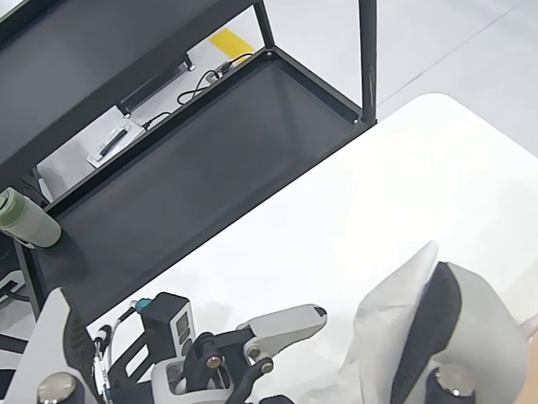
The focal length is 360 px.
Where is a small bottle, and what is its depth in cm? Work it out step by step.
Location: (21, 217)
Endpoints: (12, 237), (36, 203)
Size in the image = sqrt((36 - 12)^2 + (237 - 203)^2) = 42 px
Actual size ≈ 8.1 cm
Depth = focal length * actual size / size in the image = 360 * 8.1 / 42 = 69.4 cm
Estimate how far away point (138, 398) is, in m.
0.22
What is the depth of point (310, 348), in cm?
35.7
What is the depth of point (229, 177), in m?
0.73
